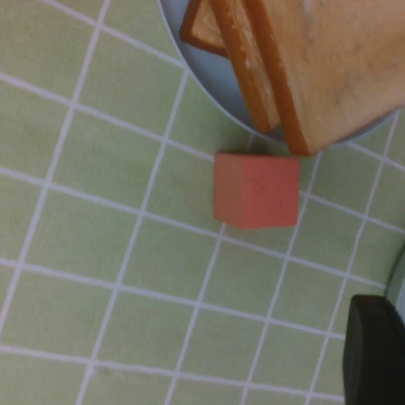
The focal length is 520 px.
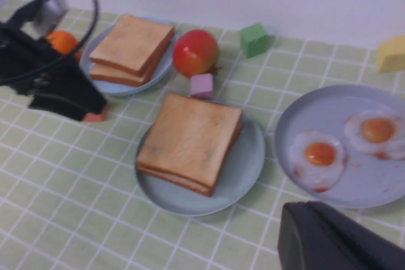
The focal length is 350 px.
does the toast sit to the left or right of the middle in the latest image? left
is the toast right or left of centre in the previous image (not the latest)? right
